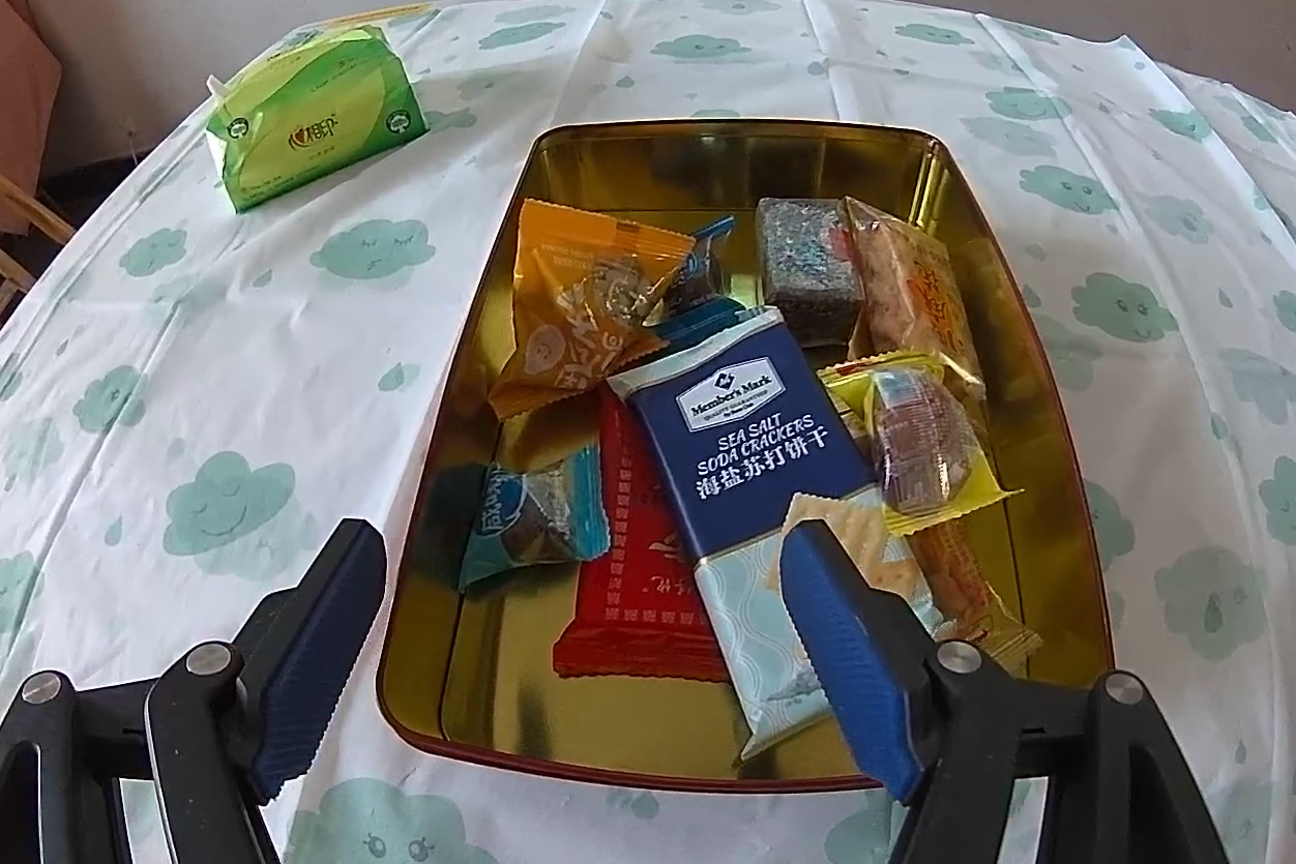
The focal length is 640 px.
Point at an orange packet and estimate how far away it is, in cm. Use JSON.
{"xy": [589, 276], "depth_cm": 20.6}
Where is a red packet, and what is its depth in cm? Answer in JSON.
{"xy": [641, 622], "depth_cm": 16.3}
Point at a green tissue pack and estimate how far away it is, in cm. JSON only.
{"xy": [325, 103], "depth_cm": 33.8}
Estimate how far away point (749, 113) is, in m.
0.346
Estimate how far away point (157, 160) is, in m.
0.454
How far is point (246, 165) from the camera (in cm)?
33.6
